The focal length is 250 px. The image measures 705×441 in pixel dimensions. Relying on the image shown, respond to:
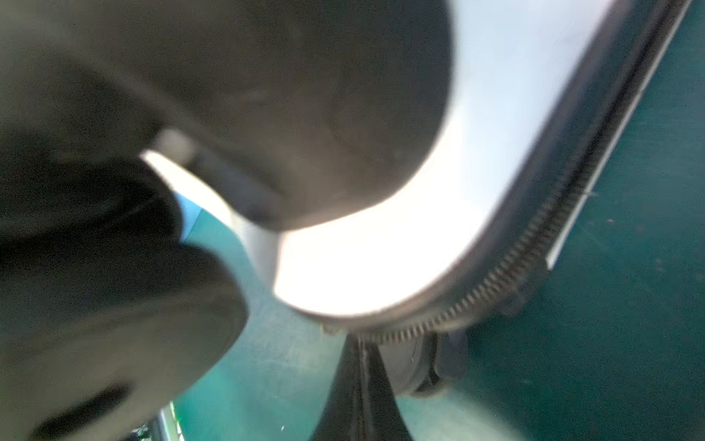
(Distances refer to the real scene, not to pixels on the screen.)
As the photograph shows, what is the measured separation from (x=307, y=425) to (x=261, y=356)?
8.7 centimetres

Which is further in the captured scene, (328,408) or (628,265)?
(628,265)

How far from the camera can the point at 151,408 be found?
0.061 meters

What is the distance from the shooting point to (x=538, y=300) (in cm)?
14.6

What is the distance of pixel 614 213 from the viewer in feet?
0.462

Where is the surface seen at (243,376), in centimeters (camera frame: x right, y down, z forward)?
(-11.7, 16.8, 26.4)

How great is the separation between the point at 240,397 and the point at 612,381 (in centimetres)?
29.5

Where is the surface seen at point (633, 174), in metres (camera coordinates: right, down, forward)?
(0.163, -0.019, 0.143)

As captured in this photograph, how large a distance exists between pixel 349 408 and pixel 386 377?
0.014 m

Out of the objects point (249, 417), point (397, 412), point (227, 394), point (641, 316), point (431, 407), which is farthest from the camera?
point (227, 394)

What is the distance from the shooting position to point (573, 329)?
133mm

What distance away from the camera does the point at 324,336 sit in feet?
0.728

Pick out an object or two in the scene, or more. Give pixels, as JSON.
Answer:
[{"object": "zipper", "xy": [495, 282]}]

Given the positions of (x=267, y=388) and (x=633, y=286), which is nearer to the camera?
(x=633, y=286)

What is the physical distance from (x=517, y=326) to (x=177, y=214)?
178 mm

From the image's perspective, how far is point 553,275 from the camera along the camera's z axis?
0.146 meters

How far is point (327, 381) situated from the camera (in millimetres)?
204

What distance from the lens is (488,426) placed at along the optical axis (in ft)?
0.449
